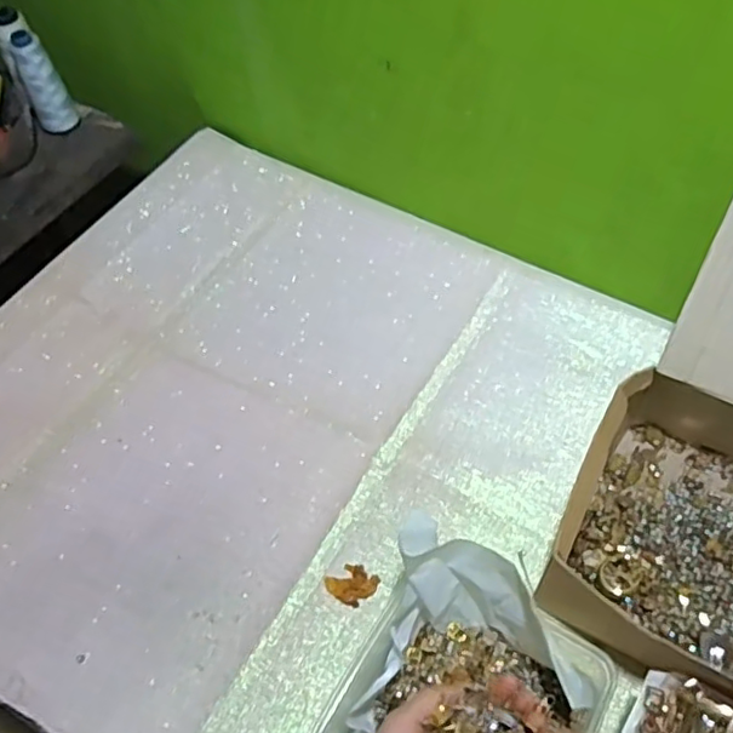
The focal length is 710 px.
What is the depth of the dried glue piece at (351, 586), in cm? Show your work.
Opposite edges: (323, 584), (380, 584)
True size: about 4.7 cm
Size in the image = 380 - 323 = 57 px
Depth = focal length * true size / size in the image = 710 * 4.7 / 57 = 58.5 cm
